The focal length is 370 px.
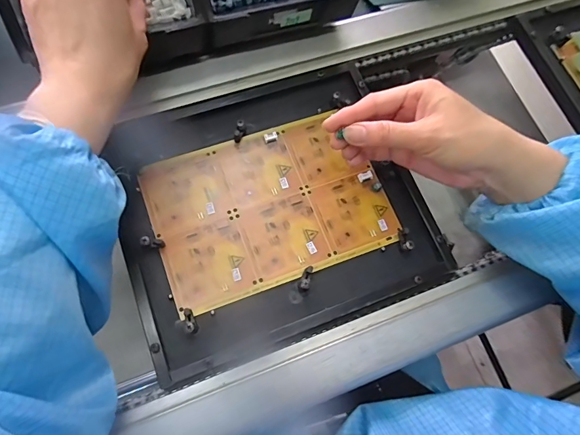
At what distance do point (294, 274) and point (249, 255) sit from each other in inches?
1.68

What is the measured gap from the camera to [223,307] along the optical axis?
0.31 m

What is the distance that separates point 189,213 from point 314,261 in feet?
0.39

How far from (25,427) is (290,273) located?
0.679 feet

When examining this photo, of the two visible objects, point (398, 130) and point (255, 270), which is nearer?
point (398, 130)

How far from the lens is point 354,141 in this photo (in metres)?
0.30

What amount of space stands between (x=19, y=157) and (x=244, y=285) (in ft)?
0.62

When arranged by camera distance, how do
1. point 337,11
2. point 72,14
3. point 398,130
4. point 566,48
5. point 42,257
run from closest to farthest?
point 42,257 < point 72,14 < point 398,130 < point 337,11 < point 566,48

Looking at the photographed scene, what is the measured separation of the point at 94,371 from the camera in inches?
9.39

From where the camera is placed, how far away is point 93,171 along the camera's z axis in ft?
0.70

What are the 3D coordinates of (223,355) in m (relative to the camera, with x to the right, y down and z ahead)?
(-0.054, 0.111, 0.297)

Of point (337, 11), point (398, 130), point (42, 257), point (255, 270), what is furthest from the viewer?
point (337, 11)

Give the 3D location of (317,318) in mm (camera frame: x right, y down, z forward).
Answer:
(23, 85, 320)

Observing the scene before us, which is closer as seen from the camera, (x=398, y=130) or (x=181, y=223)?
(x=398, y=130)

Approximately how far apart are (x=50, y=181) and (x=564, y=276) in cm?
34.4

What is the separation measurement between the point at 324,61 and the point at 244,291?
248 mm

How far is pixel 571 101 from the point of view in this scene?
0.42 metres

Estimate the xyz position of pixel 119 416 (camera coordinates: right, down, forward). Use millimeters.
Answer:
(-130, 151, 275)

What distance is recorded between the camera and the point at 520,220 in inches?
11.17

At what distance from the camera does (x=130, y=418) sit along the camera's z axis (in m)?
0.27

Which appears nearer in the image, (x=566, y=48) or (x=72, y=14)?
(x=72, y=14)

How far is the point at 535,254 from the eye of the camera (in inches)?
11.43

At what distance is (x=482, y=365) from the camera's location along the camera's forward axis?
108.2 centimetres
